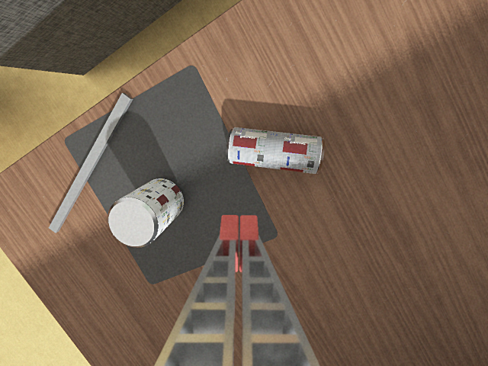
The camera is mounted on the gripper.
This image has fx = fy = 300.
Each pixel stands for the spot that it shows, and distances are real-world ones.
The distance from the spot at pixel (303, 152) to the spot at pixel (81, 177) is 37.6cm.
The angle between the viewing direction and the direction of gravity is 18 deg.
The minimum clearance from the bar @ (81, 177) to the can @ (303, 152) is 16.8cm.
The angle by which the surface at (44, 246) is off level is 0 deg.
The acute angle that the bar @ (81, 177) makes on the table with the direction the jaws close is 55 deg.
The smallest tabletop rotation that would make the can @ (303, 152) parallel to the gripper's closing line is 5 deg.
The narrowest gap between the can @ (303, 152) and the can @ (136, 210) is 10.4cm.
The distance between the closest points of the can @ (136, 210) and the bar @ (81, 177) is 9.1cm.
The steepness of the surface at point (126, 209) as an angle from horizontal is 0 deg.
